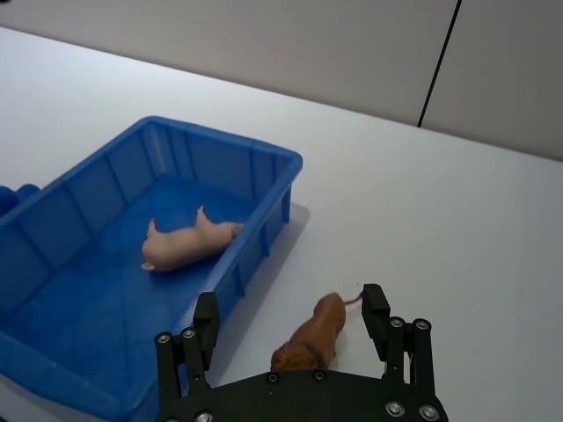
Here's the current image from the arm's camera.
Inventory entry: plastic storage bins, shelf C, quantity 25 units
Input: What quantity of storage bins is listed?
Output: 25 units
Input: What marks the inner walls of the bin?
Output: vertical ridges
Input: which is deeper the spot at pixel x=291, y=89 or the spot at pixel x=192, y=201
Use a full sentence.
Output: Of the spot at pixel x=291, y=89 and the spot at pixel x=192, y=201, the one with the larger depth is the spot at pixel x=291, y=89.
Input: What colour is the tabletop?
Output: white
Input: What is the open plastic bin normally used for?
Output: storing or carrying things
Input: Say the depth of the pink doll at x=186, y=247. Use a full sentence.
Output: Relative to the camera, the pink doll at x=186, y=247 sits at a depth of 0.293m.
